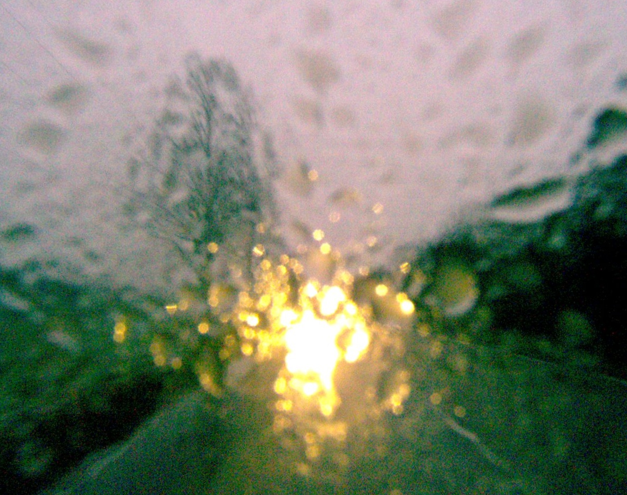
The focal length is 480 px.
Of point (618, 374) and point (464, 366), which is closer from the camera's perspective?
point (618, 374)

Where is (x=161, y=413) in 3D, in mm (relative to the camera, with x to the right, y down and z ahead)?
(-2466, 2713, 7591)

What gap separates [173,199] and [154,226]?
64.6 inches

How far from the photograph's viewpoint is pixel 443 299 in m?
40.8

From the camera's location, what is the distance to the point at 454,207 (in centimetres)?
3706

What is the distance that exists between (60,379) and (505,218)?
24666mm

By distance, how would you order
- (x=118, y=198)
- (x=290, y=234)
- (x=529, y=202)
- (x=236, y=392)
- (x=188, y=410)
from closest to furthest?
1. (x=188, y=410)
2. (x=236, y=392)
3. (x=118, y=198)
4. (x=529, y=202)
5. (x=290, y=234)

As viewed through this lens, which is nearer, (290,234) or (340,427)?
(340,427)

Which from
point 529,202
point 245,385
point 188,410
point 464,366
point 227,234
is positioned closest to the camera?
point 188,410

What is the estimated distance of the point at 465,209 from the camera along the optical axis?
36908 millimetres

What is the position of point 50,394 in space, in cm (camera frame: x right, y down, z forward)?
(-868, 489, 1558)

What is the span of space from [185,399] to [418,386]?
4.49 m

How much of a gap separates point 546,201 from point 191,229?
68.4 feet

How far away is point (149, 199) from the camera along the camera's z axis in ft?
75.2

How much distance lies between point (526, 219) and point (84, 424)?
29394mm

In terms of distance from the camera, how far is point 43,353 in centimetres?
3339

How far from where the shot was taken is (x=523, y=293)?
79.5 ft

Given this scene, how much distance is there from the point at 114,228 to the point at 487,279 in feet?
71.9

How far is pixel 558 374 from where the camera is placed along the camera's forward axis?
398 inches

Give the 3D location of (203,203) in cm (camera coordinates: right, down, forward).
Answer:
(-478, -182, 2172)

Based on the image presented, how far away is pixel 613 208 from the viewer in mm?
22305

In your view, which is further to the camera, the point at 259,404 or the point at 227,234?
the point at 227,234

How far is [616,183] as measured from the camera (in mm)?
20215
